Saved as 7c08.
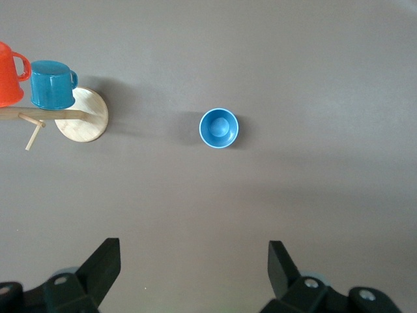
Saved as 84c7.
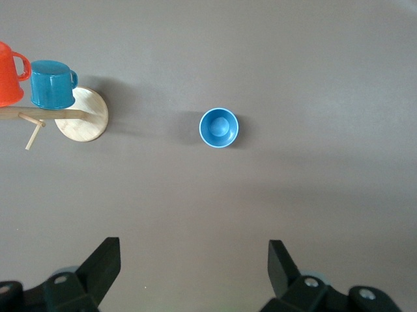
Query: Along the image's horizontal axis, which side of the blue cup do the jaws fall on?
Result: right
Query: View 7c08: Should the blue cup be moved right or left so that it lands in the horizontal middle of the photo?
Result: right
